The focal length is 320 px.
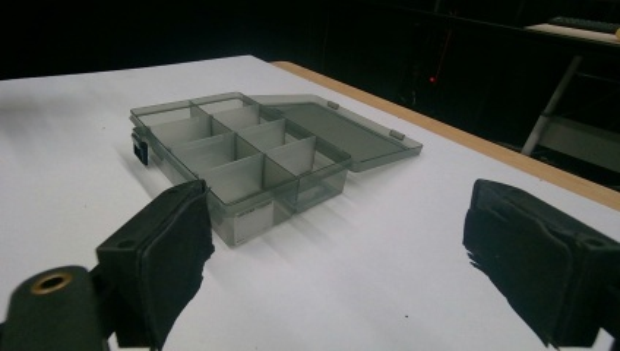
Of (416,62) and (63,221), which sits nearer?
(63,221)

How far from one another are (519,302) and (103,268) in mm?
90

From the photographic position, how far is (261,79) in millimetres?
578

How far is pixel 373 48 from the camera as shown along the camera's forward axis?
1661mm

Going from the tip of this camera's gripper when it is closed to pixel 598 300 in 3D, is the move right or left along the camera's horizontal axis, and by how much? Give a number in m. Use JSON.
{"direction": "right", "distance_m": 0.046}

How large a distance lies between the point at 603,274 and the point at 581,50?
1.125 meters

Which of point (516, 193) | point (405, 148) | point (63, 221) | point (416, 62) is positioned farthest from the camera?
point (416, 62)

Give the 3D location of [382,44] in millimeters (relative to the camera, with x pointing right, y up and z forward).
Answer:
(377, 676, 1640)

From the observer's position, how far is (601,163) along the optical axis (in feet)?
4.493

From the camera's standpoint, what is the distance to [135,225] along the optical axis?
0.223ft

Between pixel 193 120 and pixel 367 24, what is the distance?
1521mm

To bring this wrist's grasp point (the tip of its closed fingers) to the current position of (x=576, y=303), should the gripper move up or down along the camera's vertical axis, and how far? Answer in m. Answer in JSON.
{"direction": "down", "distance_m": 0.018}

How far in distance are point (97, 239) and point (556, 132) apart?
174.8cm

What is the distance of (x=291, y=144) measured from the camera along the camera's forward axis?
30.1 cm

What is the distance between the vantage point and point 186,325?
0.610ft

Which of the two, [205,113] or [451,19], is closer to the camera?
[205,113]

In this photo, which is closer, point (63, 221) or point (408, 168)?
point (63, 221)

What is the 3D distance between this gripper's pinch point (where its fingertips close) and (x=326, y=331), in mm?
118

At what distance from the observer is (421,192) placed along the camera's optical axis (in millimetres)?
326

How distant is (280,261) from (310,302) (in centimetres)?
4.0

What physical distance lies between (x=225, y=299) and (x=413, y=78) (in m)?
1.924

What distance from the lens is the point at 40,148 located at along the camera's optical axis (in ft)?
1.068

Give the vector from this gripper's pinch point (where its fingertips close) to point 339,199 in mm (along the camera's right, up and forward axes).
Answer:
(20, -17, 191)

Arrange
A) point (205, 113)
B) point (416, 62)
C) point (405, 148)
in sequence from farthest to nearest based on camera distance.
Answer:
point (416, 62) → point (405, 148) → point (205, 113)

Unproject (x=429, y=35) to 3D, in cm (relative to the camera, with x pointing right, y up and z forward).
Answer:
(70.4, 82.0, 185.9)

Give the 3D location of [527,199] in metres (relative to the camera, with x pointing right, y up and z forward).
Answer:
(0.053, -0.006, 0.076)

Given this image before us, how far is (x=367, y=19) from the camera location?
1.593 meters
